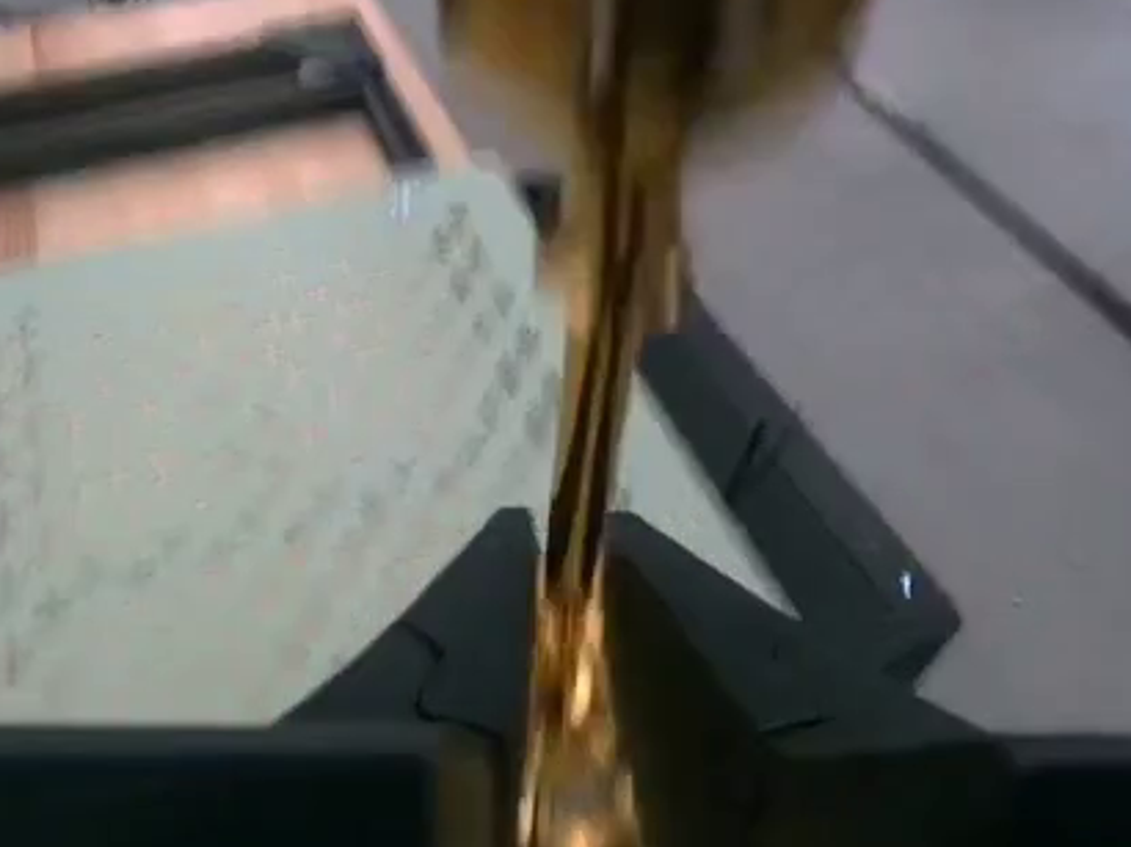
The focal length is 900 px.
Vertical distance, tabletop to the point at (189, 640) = 0 cm
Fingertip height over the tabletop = 6 cm
